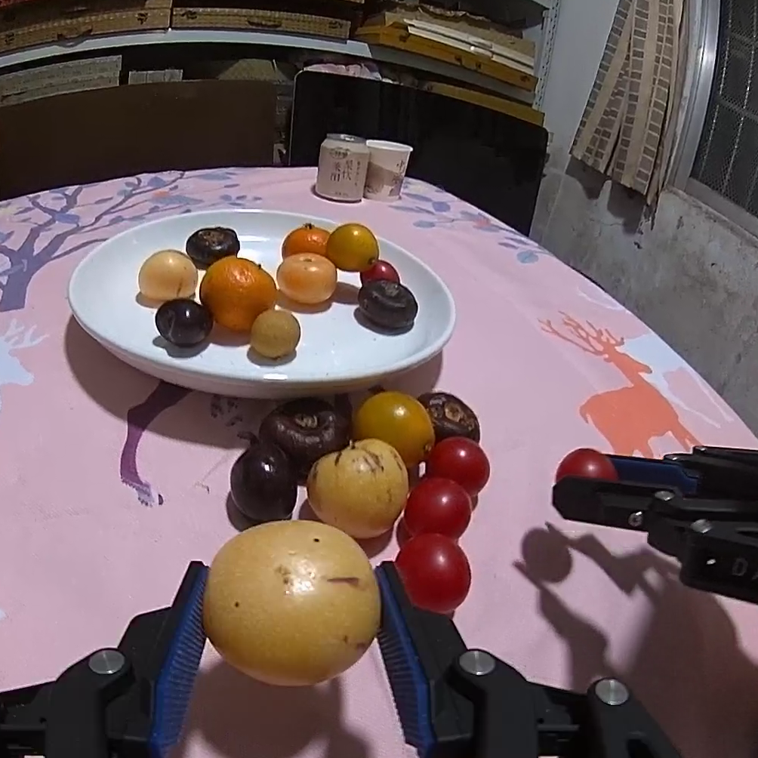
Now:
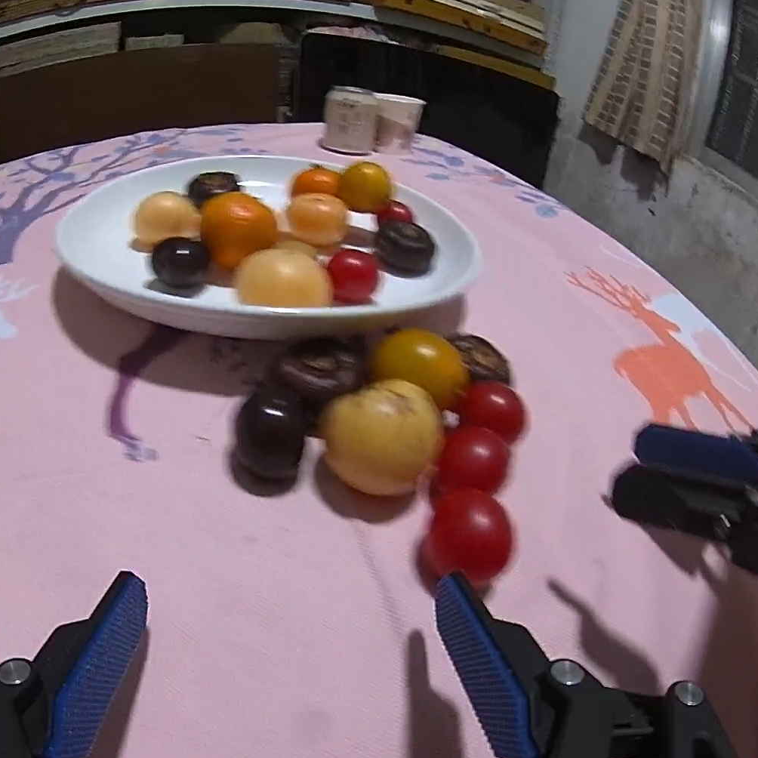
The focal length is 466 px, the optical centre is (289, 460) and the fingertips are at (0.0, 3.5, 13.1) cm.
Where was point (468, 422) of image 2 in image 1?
[434, 474]
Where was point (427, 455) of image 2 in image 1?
[396, 505]
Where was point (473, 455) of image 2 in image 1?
[437, 504]
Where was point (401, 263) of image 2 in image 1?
[383, 320]
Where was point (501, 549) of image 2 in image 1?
[458, 584]
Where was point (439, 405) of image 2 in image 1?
[408, 461]
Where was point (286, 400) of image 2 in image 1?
[275, 456]
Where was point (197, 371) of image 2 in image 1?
[198, 424]
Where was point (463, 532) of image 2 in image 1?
[426, 570]
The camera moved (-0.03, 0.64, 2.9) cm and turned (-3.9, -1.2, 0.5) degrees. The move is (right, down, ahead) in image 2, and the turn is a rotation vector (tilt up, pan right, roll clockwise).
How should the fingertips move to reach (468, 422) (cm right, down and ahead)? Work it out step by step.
Same point in image 1: (434, 474)
Lens distortion: too large to triangulate
Depth ≈ 17.2 cm
Right of the camera ≈ 7.0 cm
Down from the camera ≈ -1.5 cm
Offset = (right, down, depth) − fingertips = (7.0, -1.5, 17.2) − (0.0, 3.5, 13.1) = (7.0, -5.0, 4.1) cm
If I closed now, would that point be between the fingertips? no
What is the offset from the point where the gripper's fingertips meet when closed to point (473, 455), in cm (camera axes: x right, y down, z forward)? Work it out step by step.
Same point in image 1: (437, 504)
Lens distortion: too large to triangulate
Depth ≈ 15.2 cm
Right of the camera ≈ 6.4 cm
Down from the camera ≈ -0.2 cm
Offset = (right, down, depth) − fingertips = (6.4, -0.2, 15.2) − (0.0, 3.5, 13.1) = (6.4, -3.7, 2.1) cm
If I closed now, would that point be between the fingertips? no
